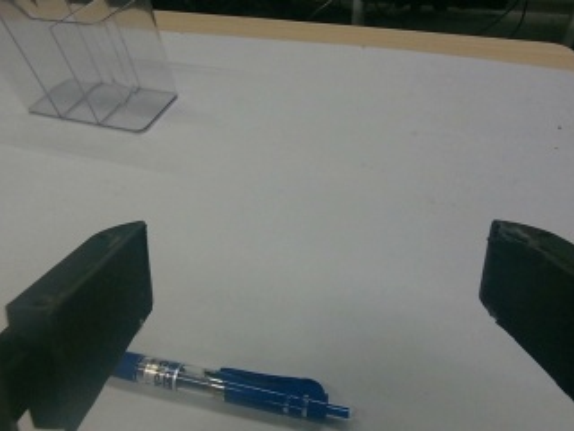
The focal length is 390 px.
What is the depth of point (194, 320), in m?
0.197
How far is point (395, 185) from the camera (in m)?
0.248
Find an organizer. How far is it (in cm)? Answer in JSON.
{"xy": [78, 54], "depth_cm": 26.7}
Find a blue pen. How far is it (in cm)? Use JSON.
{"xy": [286, 395], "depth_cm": 16.0}
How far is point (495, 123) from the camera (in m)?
0.281
